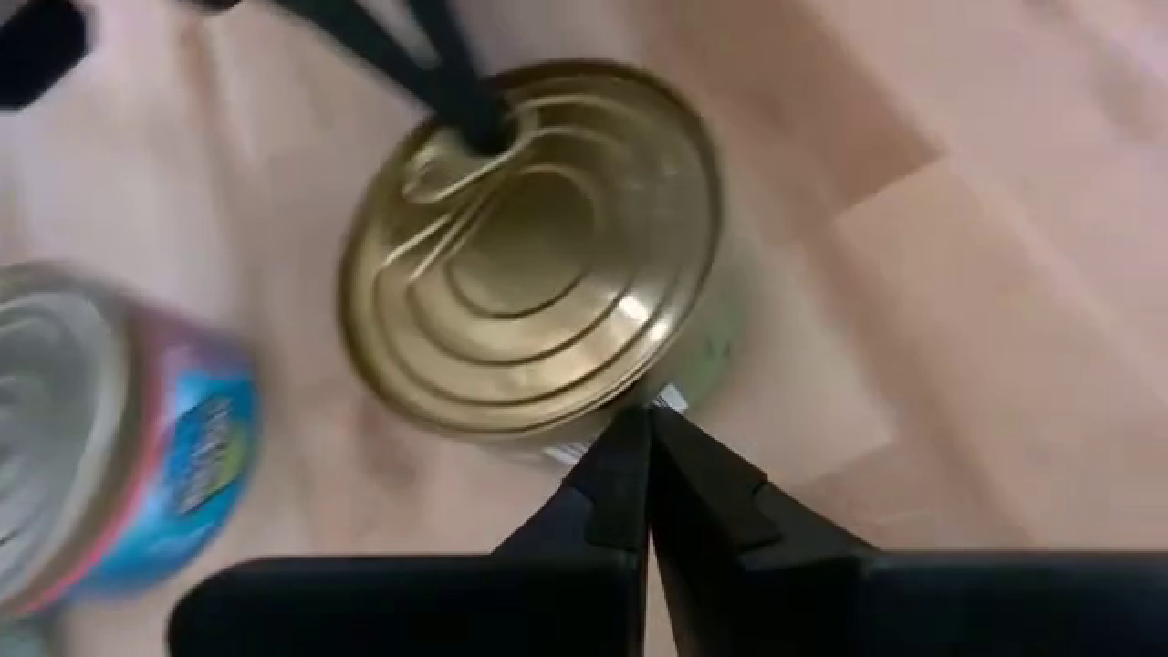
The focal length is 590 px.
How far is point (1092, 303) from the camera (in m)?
0.119
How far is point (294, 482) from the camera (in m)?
0.161
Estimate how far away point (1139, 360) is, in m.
0.114
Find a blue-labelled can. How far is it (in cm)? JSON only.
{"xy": [110, 438], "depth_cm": 13.0}
